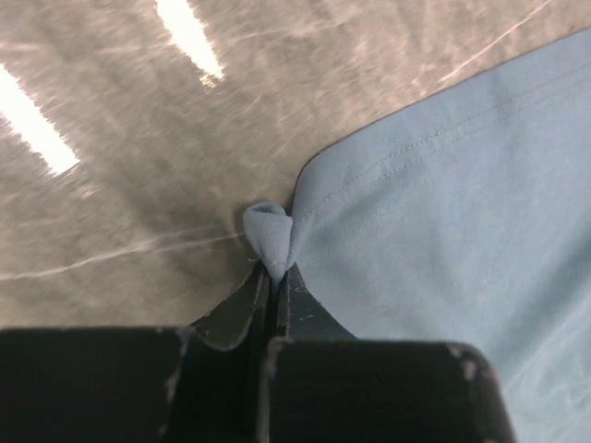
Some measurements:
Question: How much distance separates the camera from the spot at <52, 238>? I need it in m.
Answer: ~0.120 metres.

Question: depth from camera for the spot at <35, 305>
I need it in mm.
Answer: ~125 millimetres.

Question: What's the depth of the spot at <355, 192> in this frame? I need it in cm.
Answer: ~15.5 centimetres.

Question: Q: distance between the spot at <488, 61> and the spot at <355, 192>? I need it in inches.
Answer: ~3.3 inches.

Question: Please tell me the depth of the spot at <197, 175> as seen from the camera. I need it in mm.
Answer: ~130 millimetres.

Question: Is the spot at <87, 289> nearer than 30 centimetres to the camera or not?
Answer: Yes.

